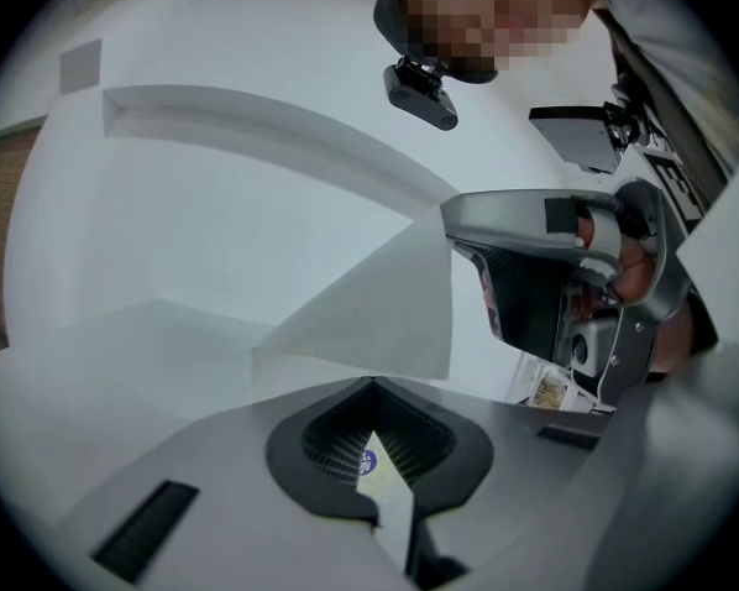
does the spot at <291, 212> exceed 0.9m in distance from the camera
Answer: No.
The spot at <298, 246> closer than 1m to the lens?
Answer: Yes.
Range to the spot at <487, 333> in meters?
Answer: Seen from the camera, the spot at <487, 333> lies at a depth of 1.184m.
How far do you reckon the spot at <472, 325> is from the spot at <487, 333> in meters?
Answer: The real-world distance between the spot at <472, 325> and the spot at <487, 333> is approximately 0.197m.
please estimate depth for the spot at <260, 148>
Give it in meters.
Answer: The estimated depth of the spot at <260, 148> from the camera is 0.517m.
